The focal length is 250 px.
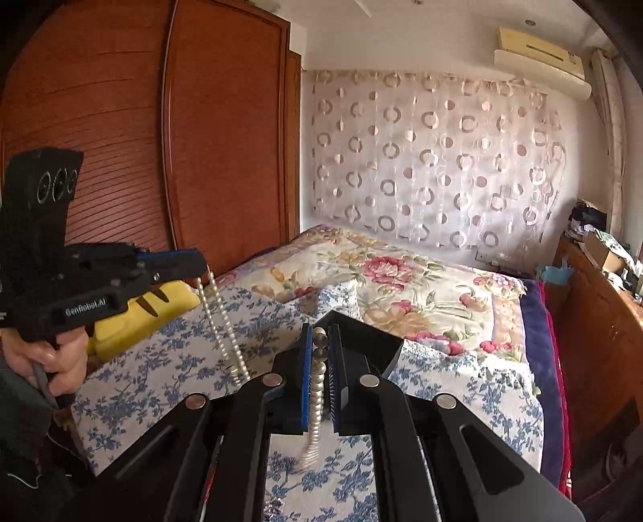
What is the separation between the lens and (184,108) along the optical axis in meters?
0.704

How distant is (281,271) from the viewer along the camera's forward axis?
1093mm

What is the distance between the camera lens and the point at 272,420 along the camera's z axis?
0.220 ft

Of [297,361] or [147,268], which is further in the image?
[147,268]

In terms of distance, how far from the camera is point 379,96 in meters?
1.664

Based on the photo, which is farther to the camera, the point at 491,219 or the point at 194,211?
the point at 491,219

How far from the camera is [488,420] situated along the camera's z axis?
24.3cm

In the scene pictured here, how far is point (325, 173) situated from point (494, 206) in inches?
60.77

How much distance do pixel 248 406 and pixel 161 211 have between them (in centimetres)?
100.2

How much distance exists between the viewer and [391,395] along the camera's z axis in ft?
0.234

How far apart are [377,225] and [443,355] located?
1.658m

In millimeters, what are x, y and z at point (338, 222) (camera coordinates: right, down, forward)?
(172, -474, 2382)

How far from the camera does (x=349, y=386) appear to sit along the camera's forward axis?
79 millimetres

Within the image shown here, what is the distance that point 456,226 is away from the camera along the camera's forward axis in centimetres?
181.8

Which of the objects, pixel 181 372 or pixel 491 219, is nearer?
pixel 181 372

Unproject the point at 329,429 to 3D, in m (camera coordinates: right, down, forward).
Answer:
(0.012, 0.200, 0.266)

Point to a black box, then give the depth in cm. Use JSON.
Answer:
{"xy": [361, 333], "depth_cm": 36.8}

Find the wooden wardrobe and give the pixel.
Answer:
(120, 120)

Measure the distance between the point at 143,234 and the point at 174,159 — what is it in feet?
1.026
